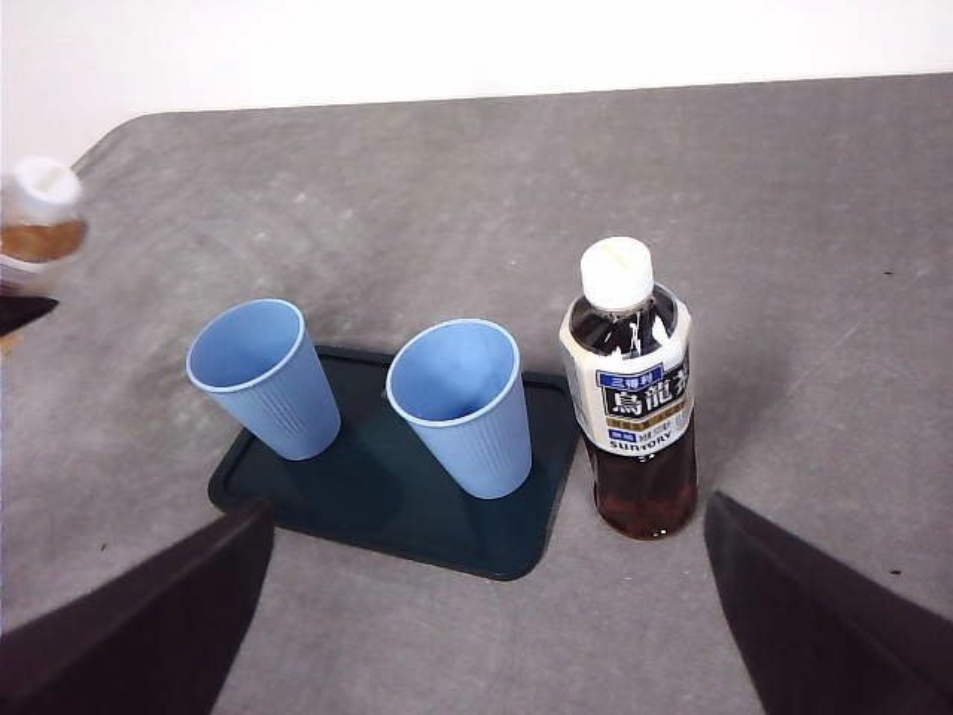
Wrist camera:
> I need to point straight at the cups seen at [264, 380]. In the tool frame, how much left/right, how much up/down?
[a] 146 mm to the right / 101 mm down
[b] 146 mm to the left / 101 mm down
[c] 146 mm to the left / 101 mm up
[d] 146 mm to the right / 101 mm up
b
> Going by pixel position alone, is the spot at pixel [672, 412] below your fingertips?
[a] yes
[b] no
b
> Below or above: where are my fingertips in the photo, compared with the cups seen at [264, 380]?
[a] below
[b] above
a
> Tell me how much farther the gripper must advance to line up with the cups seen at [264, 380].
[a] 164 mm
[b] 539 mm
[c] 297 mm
c
